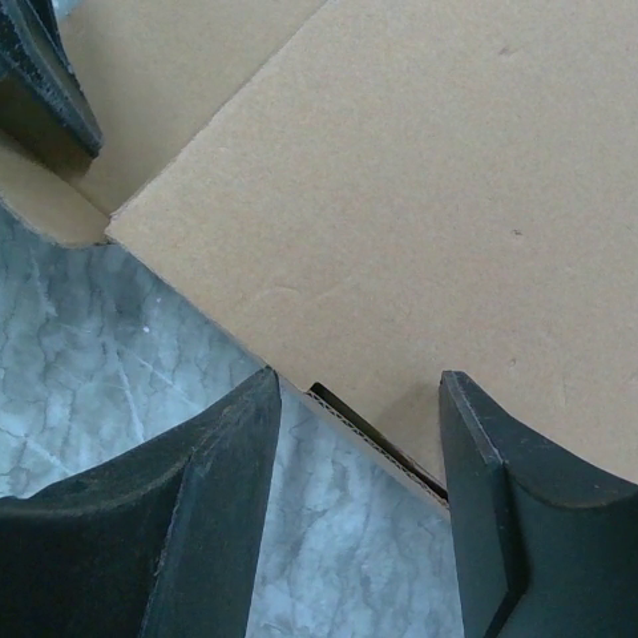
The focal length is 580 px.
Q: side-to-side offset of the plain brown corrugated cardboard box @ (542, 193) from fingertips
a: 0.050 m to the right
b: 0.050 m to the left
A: a
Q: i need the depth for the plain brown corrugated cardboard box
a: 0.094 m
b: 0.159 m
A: b
